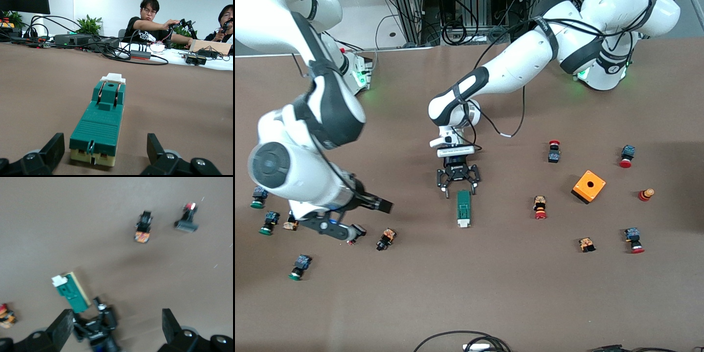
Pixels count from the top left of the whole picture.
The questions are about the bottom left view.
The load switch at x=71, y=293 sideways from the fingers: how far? Left: 14.7 cm
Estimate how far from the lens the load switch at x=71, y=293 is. Approx. 43.6 cm
